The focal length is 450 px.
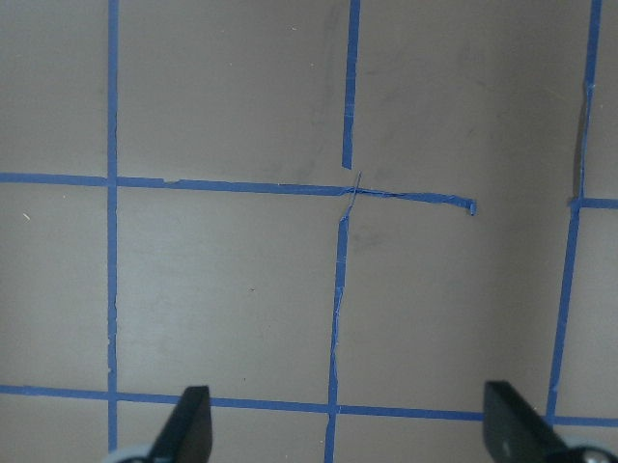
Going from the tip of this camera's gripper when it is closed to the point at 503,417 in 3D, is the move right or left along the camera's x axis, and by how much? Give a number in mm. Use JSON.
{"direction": "right", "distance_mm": 44}

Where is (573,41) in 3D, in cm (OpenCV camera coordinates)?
(25.8, -18.8, 43.9)

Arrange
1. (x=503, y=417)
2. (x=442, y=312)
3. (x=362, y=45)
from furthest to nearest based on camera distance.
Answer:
(x=442, y=312)
(x=362, y=45)
(x=503, y=417)

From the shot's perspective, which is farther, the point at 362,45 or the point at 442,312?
the point at 442,312

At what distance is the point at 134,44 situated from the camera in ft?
1.479

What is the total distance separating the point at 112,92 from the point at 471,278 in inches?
16.44

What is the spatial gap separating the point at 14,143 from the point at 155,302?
0.728 ft

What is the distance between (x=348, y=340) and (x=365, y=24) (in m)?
0.325

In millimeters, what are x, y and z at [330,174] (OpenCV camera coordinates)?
(21, -61, 461)

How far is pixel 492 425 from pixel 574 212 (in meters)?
0.393

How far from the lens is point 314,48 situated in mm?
446

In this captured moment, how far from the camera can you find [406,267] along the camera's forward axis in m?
0.470

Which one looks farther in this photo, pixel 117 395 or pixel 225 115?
pixel 117 395

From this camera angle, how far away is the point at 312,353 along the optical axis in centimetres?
48.4

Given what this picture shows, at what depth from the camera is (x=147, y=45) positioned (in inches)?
17.73

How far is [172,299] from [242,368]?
0.107 meters

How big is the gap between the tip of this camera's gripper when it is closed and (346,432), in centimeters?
37.3

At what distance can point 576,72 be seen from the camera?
442mm

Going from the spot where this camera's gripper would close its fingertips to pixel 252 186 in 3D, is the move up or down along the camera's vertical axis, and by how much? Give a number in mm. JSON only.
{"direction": "up", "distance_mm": 106}

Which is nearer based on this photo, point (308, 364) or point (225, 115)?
point (225, 115)

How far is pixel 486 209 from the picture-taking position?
461 millimetres

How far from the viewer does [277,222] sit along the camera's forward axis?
0.468 meters

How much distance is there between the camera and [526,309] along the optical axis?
0.472 m

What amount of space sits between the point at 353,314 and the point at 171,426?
0.370 meters

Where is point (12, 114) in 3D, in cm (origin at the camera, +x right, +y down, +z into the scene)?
(-30.9, -12.3, 46.3)

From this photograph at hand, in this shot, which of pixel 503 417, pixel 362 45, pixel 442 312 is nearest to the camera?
pixel 503 417

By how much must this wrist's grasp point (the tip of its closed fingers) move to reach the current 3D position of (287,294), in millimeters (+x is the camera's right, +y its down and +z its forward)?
(-37, 8, 317)
